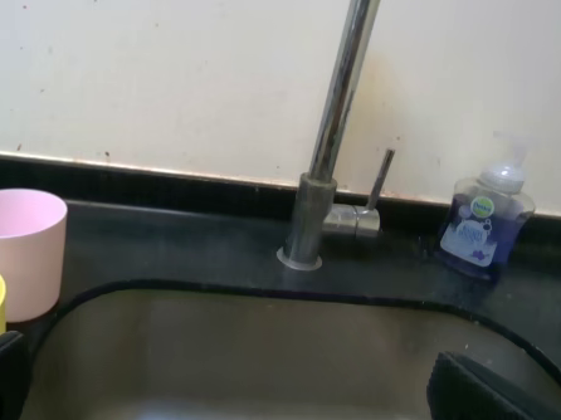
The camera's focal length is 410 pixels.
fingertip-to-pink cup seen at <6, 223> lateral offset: 17.6 cm left
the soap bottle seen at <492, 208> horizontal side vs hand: right
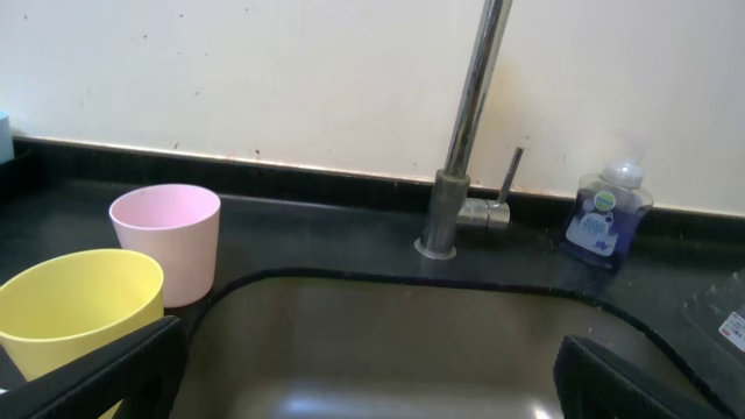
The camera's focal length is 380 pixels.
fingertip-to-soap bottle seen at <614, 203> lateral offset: 26.5 cm right
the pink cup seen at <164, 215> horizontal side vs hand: left
